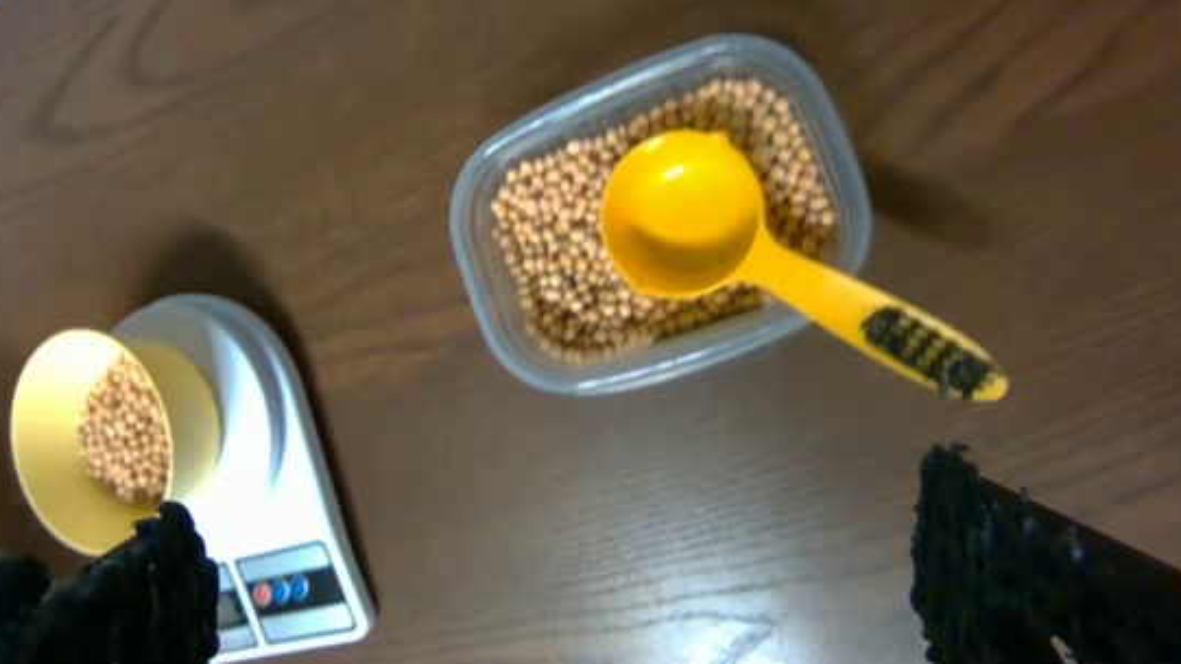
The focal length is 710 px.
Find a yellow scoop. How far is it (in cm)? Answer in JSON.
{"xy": [690, 245], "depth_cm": 29.2}
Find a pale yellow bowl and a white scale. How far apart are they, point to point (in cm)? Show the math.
Pale yellow bowl: pixel (90, 520), depth ≈ 38.7 cm
White scale: pixel (265, 510), depth ≈ 40.5 cm
Offset in the image plane ≈ 9.0 cm
Depth offset = 40.5 − 38.7 = 1.8 cm
Distance = √(offset in the image plane² + depth offset²) = √(9.0² + 1.8²) = 9.2 cm
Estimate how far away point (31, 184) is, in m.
0.492
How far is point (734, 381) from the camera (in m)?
0.341
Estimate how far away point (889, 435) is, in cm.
31.8
